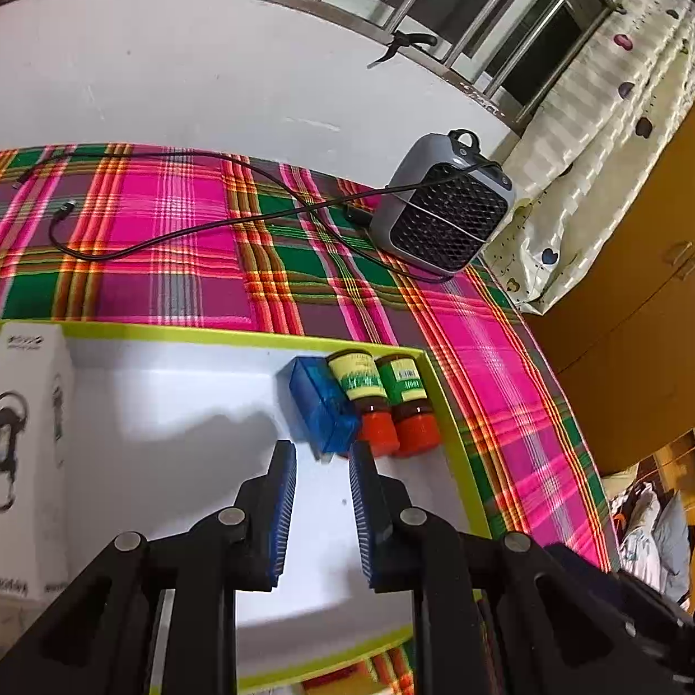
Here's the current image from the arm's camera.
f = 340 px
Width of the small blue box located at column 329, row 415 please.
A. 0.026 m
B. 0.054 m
A.
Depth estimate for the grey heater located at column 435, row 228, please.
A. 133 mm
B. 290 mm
B.
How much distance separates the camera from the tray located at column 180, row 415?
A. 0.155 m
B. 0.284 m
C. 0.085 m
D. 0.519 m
A.
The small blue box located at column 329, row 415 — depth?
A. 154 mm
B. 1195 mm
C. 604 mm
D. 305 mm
A.
